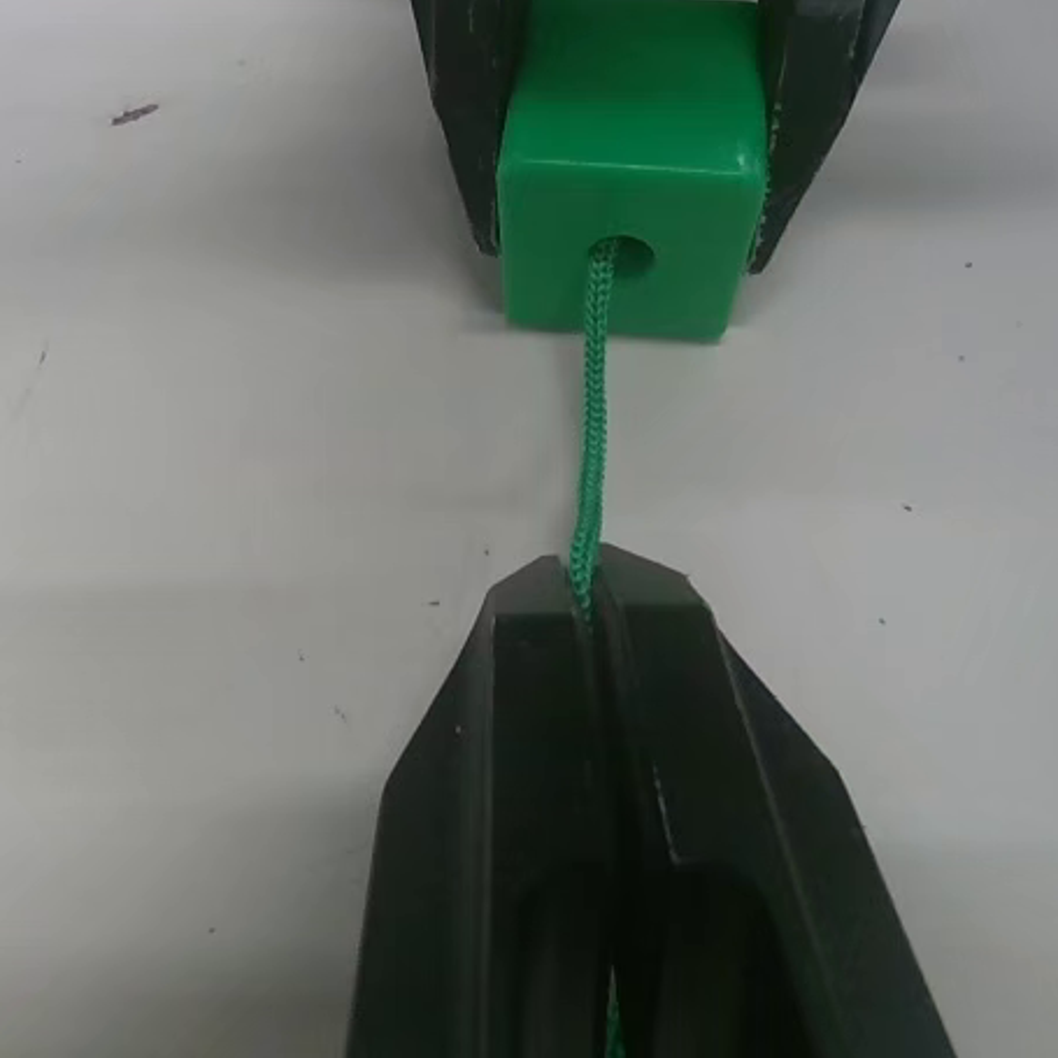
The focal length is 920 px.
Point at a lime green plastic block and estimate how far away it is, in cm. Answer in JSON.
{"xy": [638, 140], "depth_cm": 9.3}
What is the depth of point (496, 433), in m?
0.11
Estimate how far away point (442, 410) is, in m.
0.11
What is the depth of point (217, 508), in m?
0.11
